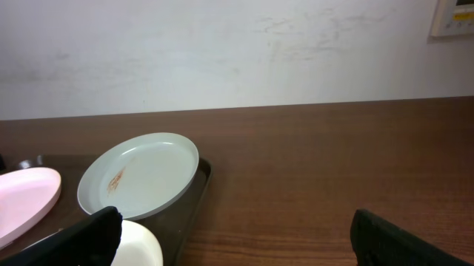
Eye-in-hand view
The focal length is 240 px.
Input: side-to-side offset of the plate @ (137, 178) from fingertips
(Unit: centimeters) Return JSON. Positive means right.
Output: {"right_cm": -16.4}
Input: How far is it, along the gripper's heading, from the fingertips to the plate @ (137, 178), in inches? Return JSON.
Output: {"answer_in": 10.2}
